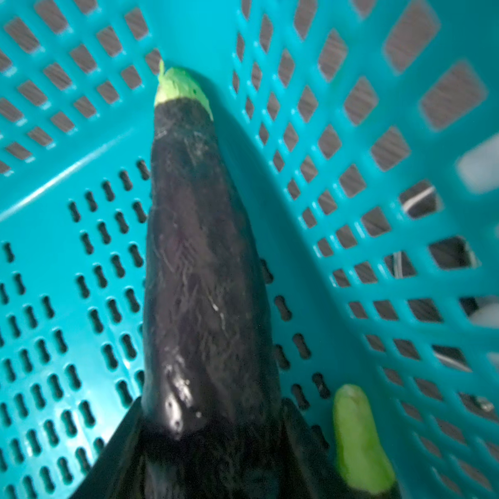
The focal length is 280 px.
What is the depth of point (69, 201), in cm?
12.7
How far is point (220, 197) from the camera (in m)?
0.081
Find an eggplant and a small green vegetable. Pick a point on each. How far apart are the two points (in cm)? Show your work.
Eggplant: pixel (202, 258), depth ~ 7.2 cm
Small green vegetable: pixel (358, 441), depth ~ 8.8 cm
Difference across the image ~ 7.2 cm
Depth difference = 8.8 - 7.2 = 1.6 cm
Straight-line distance = sqrt(difference across the image**2 + depth difference**2) = sqrt(7.2**2 + 1.6**2) = 7.4 cm
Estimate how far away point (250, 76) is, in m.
0.089
